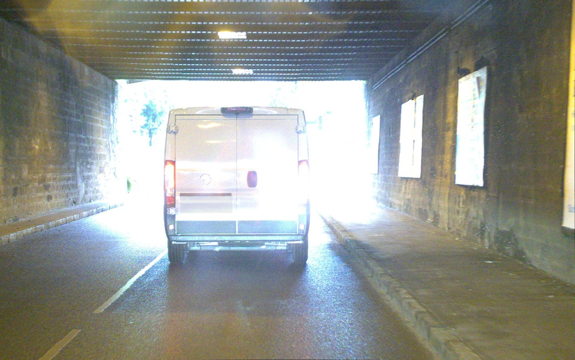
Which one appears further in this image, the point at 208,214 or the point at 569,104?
the point at 208,214

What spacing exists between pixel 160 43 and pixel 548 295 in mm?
18289

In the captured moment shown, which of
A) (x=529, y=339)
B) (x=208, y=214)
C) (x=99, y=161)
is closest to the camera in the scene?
(x=529, y=339)

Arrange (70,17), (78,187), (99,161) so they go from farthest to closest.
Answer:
(99,161) → (78,187) → (70,17)

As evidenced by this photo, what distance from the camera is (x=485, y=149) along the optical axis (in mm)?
16031

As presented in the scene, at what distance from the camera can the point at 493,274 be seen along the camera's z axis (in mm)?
11808

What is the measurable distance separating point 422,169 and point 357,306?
13162 millimetres

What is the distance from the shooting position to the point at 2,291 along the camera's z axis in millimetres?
11812

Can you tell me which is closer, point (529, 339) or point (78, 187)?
point (529, 339)

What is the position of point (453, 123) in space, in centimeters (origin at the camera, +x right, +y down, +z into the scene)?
(317, -99, 1938)

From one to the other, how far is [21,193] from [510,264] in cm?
1185

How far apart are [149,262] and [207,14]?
377 inches

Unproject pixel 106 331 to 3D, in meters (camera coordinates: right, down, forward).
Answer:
(-1.57, 1.35, 9.02)

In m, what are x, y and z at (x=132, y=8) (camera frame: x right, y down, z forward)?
(-3.09, -3.38, 20.77)

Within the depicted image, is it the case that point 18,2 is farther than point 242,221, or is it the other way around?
point 18,2

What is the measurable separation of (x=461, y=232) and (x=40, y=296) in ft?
29.5

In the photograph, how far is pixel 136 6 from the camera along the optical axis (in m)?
20.9

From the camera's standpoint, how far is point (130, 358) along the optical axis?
7.90m

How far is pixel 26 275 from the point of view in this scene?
13008 mm

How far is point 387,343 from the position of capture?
8428 mm

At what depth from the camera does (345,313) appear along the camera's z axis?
9.99 m

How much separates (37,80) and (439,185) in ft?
30.6

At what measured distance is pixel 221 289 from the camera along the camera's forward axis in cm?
1178
